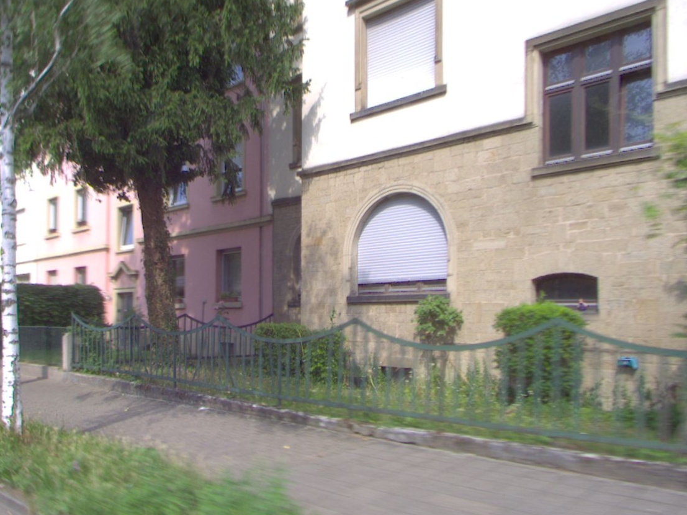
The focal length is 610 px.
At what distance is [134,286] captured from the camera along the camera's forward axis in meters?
21.9

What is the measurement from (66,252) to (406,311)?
19092mm

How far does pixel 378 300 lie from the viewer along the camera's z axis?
12045 millimetres

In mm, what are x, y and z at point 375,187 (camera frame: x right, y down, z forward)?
(591, -1331, 12417)

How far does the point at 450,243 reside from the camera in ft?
37.0

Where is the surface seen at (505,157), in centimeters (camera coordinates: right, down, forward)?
(266, -159, 1078)

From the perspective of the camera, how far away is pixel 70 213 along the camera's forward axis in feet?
83.7

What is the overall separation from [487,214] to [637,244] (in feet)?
7.73

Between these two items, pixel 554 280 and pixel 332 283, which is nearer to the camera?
pixel 554 280

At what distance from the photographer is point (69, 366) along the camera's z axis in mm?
12214

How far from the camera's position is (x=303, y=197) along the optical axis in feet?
44.9

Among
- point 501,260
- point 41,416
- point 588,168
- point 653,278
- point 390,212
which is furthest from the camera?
point 390,212

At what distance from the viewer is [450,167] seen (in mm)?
11419

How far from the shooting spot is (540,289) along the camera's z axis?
10396 mm

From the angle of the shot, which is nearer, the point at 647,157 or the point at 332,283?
the point at 647,157

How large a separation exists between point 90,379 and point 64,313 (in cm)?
797

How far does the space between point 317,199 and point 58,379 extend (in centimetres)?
679

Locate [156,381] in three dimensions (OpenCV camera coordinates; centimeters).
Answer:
(-339, 217, 1064)

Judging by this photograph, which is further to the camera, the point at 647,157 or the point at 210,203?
the point at 210,203

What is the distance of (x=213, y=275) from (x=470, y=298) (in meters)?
9.98

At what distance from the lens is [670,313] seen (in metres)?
9.03

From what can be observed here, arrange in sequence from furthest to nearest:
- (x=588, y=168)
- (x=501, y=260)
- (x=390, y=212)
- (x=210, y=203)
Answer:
(x=210, y=203) → (x=390, y=212) → (x=501, y=260) → (x=588, y=168)

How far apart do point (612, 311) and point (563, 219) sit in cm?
154
